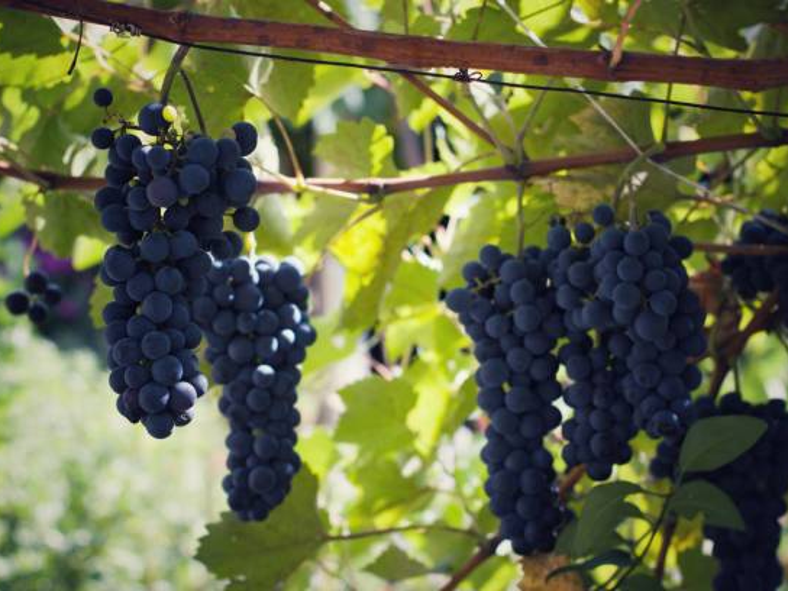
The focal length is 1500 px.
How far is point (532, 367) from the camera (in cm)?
93.4
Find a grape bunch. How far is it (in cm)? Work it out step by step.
Pixel: (164, 251)
Edges: (149, 430), (175, 112)
Apparent size = sqrt((175 - 149)**2 + (430 - 112)**2) = 319 px
Real size ~ 17.2 cm
Depth = focal length * real size / apparent size = 1500 * 17.2 / 319 = 80.9 cm
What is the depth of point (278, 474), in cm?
99.2
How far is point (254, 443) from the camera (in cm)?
99.4
